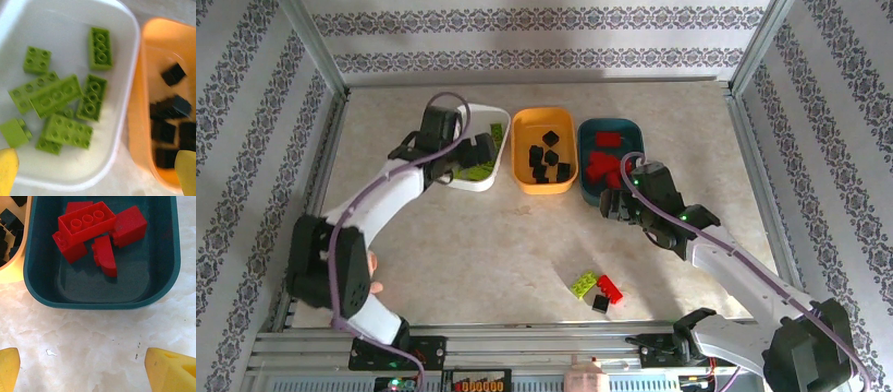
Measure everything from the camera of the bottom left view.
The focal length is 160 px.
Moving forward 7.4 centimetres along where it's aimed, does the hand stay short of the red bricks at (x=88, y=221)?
yes

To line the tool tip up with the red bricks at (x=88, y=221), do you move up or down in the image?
up

